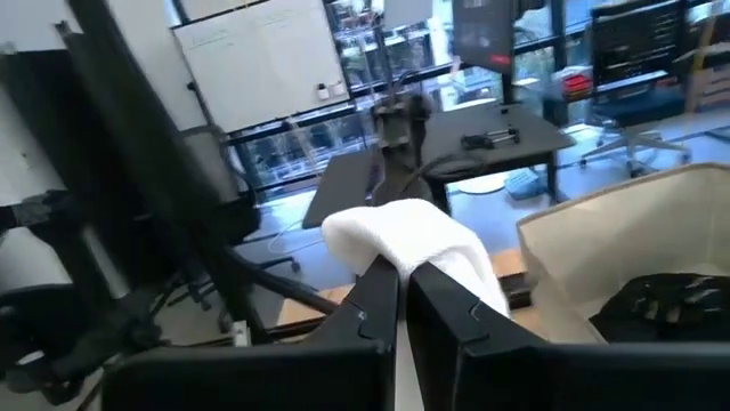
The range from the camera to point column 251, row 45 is 11 feet.
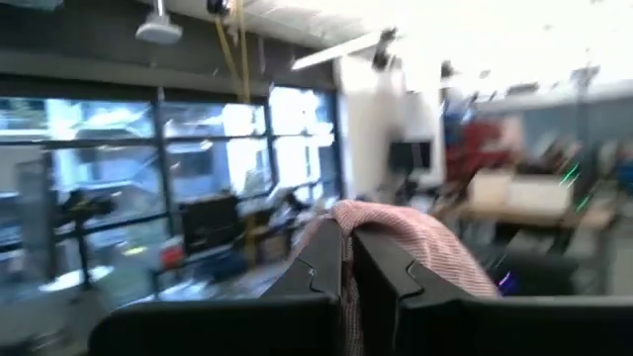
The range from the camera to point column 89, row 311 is 3 feet.
